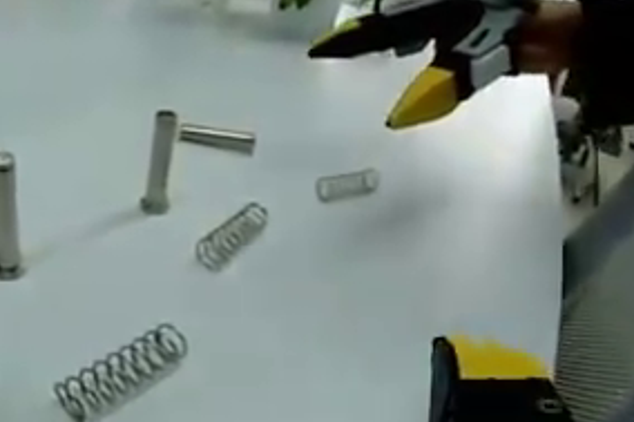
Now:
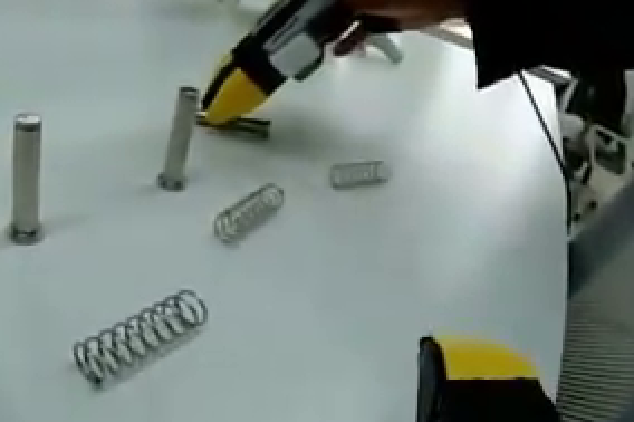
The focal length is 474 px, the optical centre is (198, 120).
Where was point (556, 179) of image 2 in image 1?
[551, 176]
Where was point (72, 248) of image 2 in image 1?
[54, 282]
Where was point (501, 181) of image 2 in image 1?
[493, 182]
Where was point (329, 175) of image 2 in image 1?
[316, 188]
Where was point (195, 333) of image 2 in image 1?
[176, 366]
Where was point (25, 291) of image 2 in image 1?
[9, 328]
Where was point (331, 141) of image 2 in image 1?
[318, 151]
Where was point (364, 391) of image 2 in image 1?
[350, 417]
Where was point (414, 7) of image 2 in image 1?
moved
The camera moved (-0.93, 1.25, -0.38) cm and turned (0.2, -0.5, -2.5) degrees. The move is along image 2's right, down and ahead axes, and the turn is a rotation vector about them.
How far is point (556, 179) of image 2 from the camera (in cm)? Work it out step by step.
Same point in image 1: (551, 176)
Lens distortion: too large to triangulate
Estimated depth ≈ 41.9 cm
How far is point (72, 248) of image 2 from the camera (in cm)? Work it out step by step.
Same point in image 1: (54, 282)
Lens distortion: too large to triangulate
Estimated depth ≈ 20.1 cm
